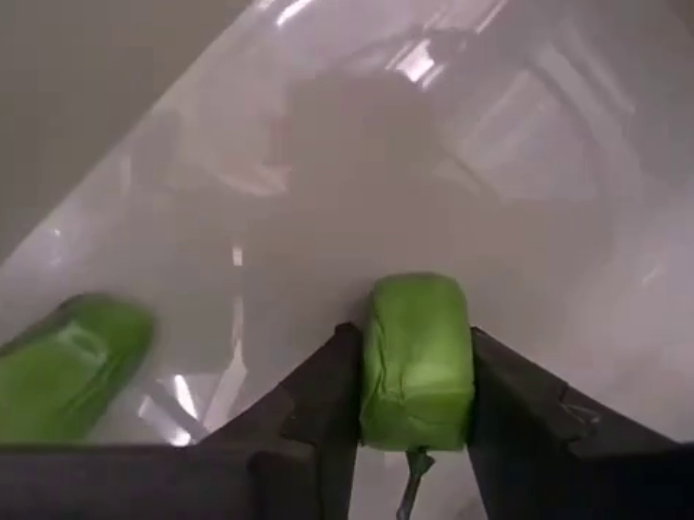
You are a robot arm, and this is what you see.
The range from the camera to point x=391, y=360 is 9 centimeters.
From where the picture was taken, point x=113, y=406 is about 12 centimeters away.
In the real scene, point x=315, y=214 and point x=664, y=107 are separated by 9 centimeters, point to point.
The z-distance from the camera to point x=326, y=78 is 10 centimeters.
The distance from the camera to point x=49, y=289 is 11 centimeters.
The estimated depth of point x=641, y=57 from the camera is 10 centimeters.
